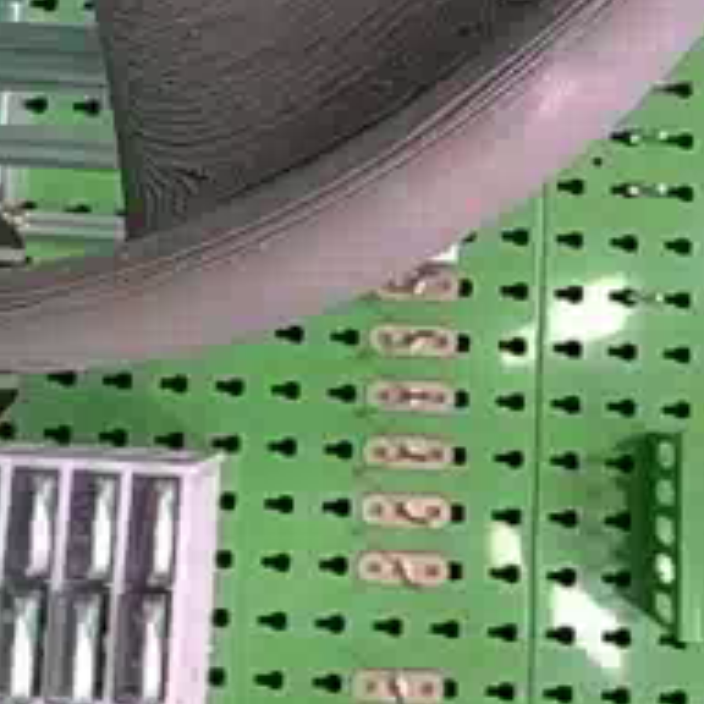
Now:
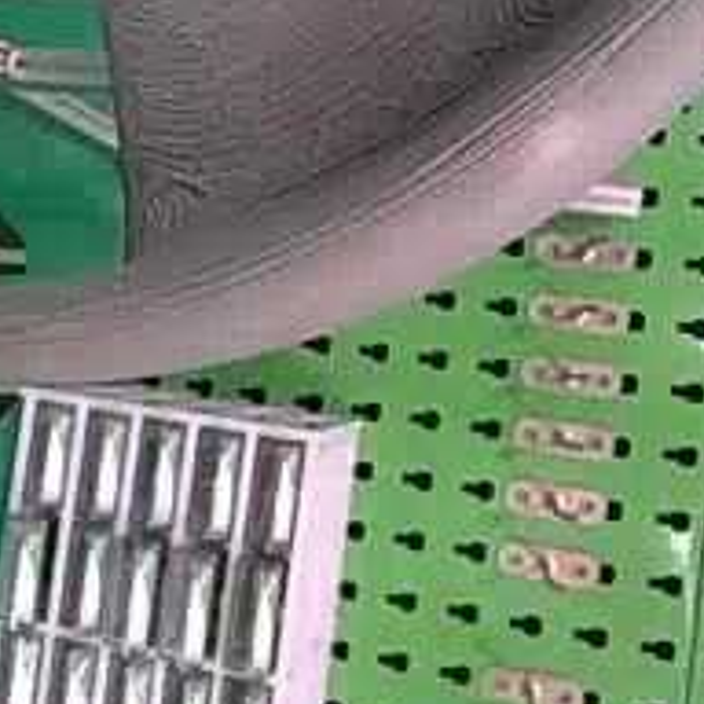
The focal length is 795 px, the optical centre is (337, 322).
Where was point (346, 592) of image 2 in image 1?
[219, 619]
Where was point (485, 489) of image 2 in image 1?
[343, 506]
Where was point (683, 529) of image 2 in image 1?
[515, 523]
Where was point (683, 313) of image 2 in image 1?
[502, 333]
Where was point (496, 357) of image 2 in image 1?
[344, 384]
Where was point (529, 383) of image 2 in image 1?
[375, 405]
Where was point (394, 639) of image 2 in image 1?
[267, 658]
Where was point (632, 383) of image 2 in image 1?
[463, 398]
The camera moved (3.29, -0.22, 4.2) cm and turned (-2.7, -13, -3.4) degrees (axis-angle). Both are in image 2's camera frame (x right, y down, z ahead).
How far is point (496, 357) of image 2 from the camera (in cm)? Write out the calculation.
In image 1: (344, 384)
Lens distortion: small
Without the rotation = (344, 384) rotated by (2.7, 13, 3.4) degrees = (525, 353)
Parallax in x = 525 - 496 = 29 px
Pixels from centre = 525 - 337 = 188 px
Depth = (focal length * move right - pixels from centre * move ahead) / parallax = (795 * 3.29 - 188 * 4.2) / 29 = (2615.55 - 789.6) / 29 = 1825.95 / 29 = 63.0 cm
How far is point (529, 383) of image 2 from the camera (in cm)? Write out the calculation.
In image 1: (375, 405)
Lens distortion: small
Without the rotation = (375, 405) rotated by (2.7, 13, 3.4) degrees = (556, 377)
Parallax in x = 556 - 529 = 27 px
Pixels from centre = 556 - 337 = 219 px
Depth = (focal length * move right - pixels from centre * move ahead) / parallax = (795 * 3.29 - 219 * 4.2) / 27 = (2615.55 - 919.8) / 27 = 1695.75 / 27 = 62.8 cm
